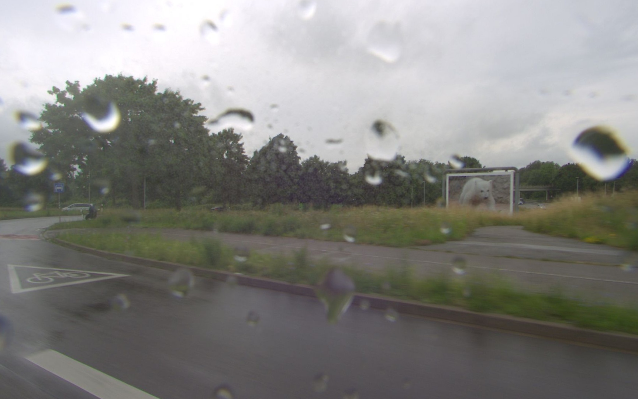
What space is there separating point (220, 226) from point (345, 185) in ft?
169

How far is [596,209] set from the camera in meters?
13.8

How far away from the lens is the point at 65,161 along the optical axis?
2756cm

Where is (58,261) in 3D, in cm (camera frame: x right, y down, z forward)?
(-688, 158, 945)

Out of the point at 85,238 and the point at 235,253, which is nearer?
the point at 235,253

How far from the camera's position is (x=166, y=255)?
9.06 meters

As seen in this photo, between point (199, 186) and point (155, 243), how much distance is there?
33891 millimetres

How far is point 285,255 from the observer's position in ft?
25.3

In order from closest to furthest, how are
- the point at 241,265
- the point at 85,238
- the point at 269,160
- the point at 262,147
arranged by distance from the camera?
the point at 241,265 < the point at 85,238 < the point at 269,160 < the point at 262,147

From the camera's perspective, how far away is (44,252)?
11.3m

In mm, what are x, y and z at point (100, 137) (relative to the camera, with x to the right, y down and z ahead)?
(-19891, -5385, 32569)

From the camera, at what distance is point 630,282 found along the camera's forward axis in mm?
6121

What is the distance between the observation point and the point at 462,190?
4368cm

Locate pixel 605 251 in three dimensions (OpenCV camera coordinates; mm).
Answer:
(7346, 1286, 9444)

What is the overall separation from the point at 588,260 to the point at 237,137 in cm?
4960

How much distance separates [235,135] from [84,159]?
2373 cm

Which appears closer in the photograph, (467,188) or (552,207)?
(552,207)

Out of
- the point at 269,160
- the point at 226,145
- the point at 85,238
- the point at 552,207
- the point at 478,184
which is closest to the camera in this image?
the point at 85,238

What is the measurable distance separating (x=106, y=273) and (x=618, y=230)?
14966mm

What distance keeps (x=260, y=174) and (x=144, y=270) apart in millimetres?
49973

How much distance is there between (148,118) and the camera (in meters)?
27.4

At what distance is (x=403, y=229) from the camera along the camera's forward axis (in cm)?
1218

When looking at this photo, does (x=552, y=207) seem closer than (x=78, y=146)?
Yes
